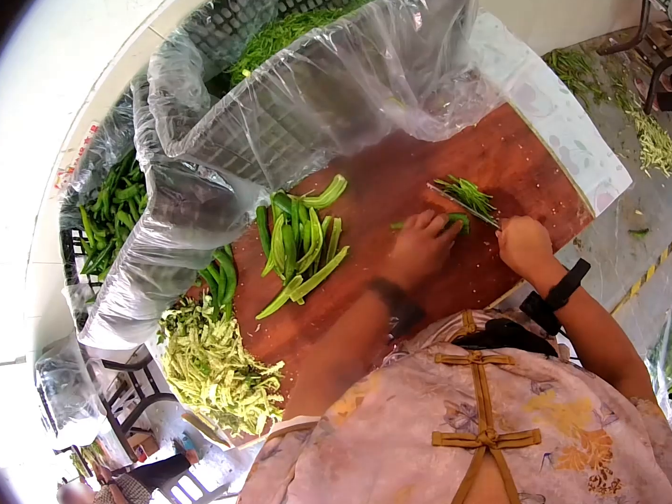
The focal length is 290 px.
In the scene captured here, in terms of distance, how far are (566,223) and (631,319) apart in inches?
46.57

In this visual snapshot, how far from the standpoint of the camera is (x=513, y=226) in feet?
1.126

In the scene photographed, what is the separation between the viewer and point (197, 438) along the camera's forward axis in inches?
54.71

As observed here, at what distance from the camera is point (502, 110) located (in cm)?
46.0

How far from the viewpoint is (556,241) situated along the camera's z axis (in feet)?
1.347

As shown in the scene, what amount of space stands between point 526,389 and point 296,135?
0.462 meters

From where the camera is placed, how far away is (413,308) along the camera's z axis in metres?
0.429

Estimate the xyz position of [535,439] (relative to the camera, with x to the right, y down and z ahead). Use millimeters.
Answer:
(139, 139, 140)

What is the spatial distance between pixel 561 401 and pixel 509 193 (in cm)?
38.4

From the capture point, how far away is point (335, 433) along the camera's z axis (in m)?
0.216

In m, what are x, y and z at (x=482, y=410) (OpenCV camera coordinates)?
(0.118, 0.135, 0.195)

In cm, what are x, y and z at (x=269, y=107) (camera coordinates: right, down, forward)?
(-9.5, -19.0, 34.6)

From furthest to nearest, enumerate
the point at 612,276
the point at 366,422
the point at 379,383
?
the point at 612,276, the point at 379,383, the point at 366,422

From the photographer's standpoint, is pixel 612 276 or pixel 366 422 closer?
pixel 366 422

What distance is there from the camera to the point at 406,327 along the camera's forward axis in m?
0.432

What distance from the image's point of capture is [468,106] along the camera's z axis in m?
0.431

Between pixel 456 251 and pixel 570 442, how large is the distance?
36.7 centimetres

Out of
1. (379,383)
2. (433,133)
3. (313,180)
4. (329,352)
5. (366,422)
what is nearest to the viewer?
(366,422)

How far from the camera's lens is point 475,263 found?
45.1cm

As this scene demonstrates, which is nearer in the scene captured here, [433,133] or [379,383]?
[379,383]

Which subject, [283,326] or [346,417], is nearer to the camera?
[346,417]

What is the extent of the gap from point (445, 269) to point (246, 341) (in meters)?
0.423

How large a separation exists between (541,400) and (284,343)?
47.3cm
